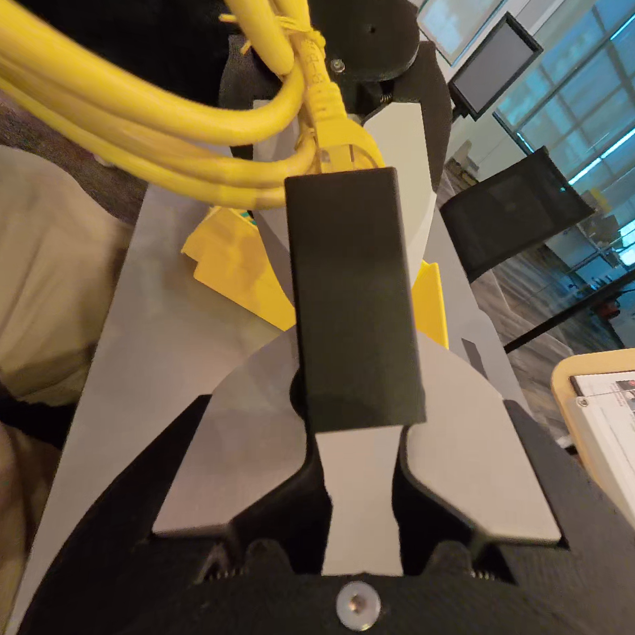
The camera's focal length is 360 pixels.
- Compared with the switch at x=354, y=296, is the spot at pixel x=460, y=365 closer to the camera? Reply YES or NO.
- NO
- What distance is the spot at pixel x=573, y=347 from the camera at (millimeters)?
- Depth: 3949 millimeters.
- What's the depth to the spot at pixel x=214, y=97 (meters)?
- I'd estimate 0.275 meters.
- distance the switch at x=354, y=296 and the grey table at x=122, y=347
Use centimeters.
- Roughly 28.8 centimeters.
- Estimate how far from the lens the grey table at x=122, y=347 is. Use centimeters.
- Looks like 31.1 centimeters.
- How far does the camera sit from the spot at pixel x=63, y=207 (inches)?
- I'd estimate 14.3 inches.
